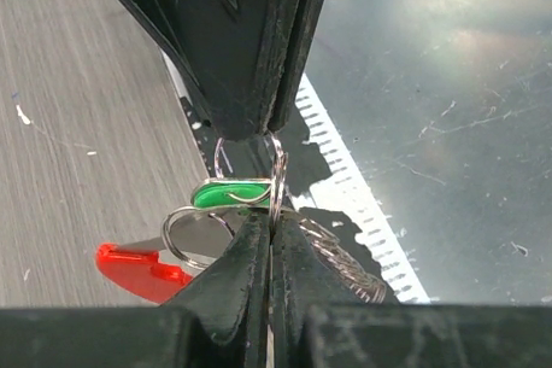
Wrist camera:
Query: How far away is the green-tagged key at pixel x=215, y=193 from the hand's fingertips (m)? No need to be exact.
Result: 0.02
